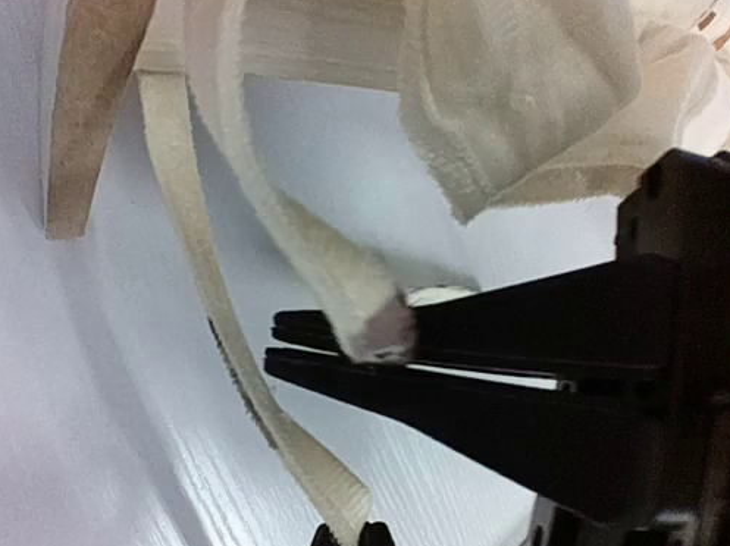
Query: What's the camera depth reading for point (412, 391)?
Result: 89 mm
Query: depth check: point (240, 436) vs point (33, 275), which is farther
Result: point (240, 436)
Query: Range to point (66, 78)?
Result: 68 mm
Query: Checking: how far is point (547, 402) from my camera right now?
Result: 78 mm
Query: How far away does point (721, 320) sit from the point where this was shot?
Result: 73 mm
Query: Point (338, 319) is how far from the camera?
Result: 83 mm
